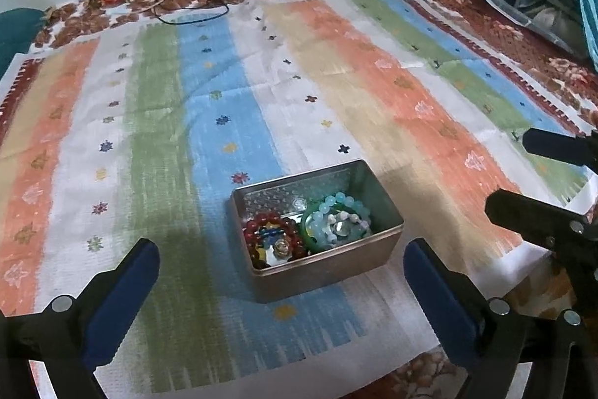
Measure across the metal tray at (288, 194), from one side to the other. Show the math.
Actual size ≈ 11.2 cm
Edges: (303, 173), (329, 284)
Size in pixels = sqrt((329 - 303)^2 + (284 - 173)^2) = 114 px
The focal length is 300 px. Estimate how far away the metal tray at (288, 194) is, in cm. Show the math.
Depth = focal length * actual size / size in pixels = 300 * 11.2 / 114 = 29.5 cm
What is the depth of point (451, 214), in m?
0.32
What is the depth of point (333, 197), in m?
0.34
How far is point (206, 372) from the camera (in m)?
0.21
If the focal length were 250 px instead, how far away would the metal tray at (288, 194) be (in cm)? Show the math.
Depth = focal length * actual size / size in pixels = 250 * 11.2 / 114 = 24.6 cm
